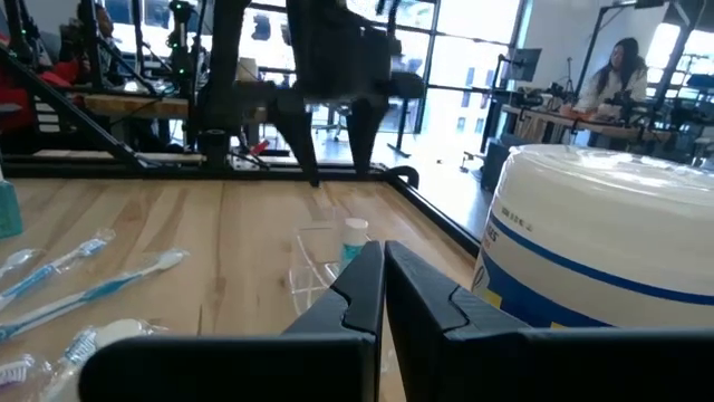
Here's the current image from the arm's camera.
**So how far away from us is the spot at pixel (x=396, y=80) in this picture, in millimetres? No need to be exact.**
Approximately 340 millimetres.

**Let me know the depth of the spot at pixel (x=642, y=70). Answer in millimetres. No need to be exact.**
2867 millimetres, roughly.

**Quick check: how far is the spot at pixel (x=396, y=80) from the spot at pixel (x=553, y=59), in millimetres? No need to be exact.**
It's about 4799 millimetres.

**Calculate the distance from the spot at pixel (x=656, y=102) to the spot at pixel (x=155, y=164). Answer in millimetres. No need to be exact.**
About 3539 millimetres apart.

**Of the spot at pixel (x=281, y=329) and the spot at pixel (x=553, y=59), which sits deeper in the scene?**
That's the spot at pixel (x=553, y=59).

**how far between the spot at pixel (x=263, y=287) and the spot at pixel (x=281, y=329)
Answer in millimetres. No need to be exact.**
My estimate is 72 millimetres.

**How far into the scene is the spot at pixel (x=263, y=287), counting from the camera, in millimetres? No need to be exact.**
It's about 405 millimetres away.

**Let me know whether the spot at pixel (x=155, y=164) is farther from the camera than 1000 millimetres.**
no

